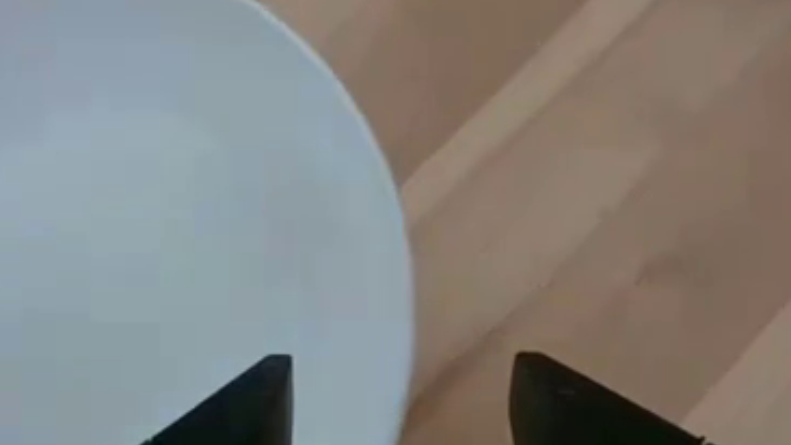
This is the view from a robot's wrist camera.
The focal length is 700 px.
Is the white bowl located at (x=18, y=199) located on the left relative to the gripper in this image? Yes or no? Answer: Yes.
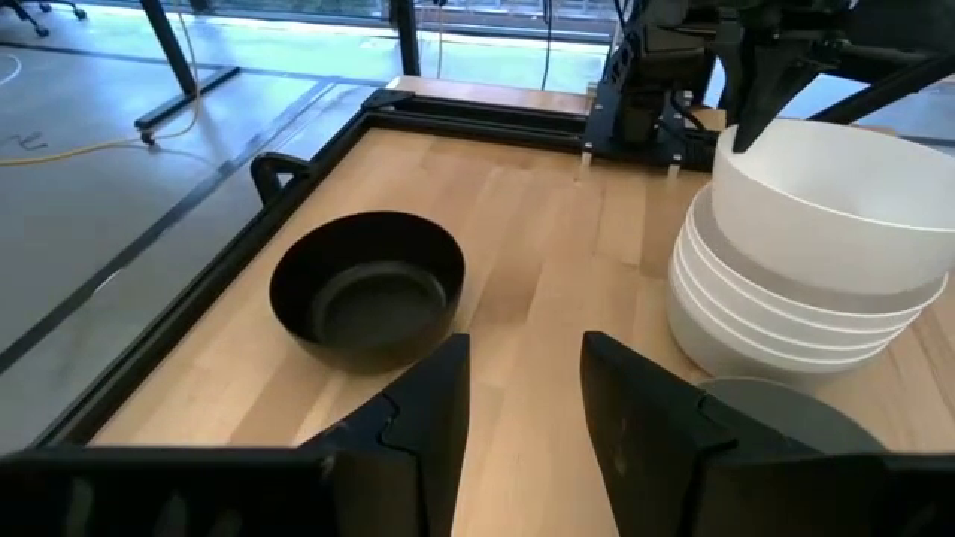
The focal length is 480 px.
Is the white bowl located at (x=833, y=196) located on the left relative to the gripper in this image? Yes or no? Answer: No.
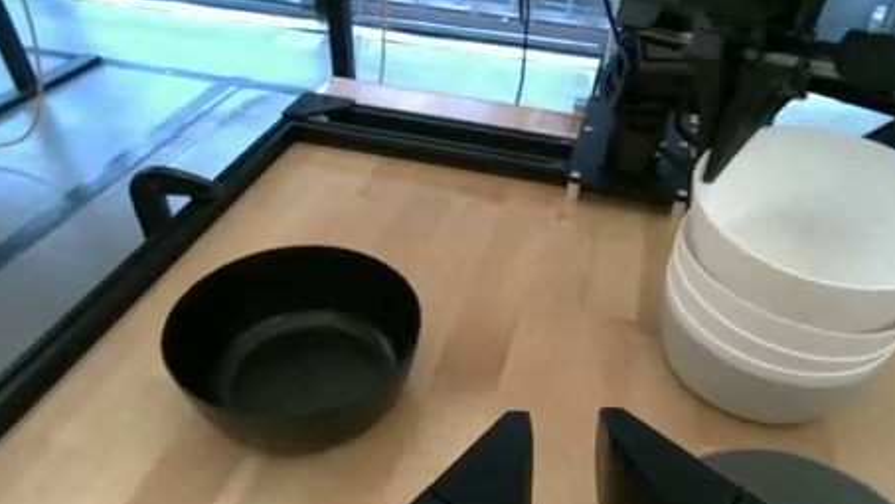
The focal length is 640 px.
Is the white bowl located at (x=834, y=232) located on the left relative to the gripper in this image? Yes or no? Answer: No.
